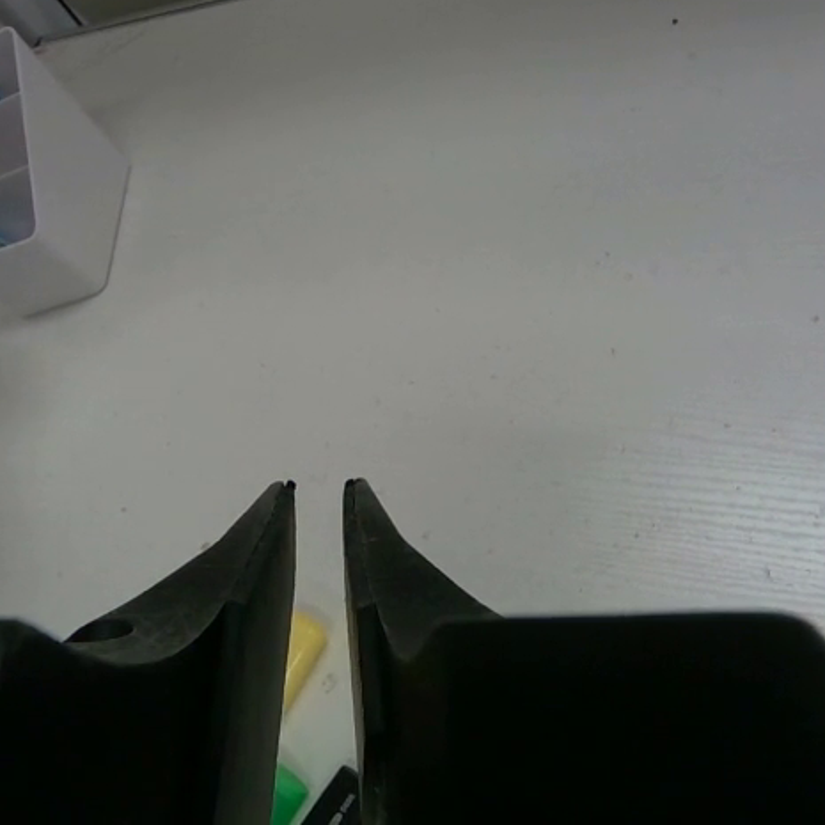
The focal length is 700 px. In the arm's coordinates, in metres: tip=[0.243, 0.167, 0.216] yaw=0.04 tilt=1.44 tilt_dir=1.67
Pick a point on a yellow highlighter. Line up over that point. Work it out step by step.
Yellow highlighter: pixel (307, 634)
Where the gripper would land: (521, 667)
Error right in the picture ~ -0.094 m
Error up in the picture ~ 0.020 m
Picture right, in the arm's axes = (cos(yaw), sin(yaw)) = (cos(0.04), sin(0.04)) = (0.999, 0.040)
Picture up, in the arm's axes = (-sin(yaw), cos(yaw)) = (-0.040, 0.999)
Move = error right * picture right + error up * picture up = -0.094 * (0.999, 0.040) + 0.020 * (-0.040, 0.999) = (-0.095, 0.016) m
Target = tip + move = (0.243, 0.167) + (-0.095, 0.016) = (0.148, 0.183) m
Length of the move = sqrt((-0.095)**2 + 0.016**2) = 0.096 m
Lined up before the move (within 0.02 m)? 0.096 >= 0.02, so no
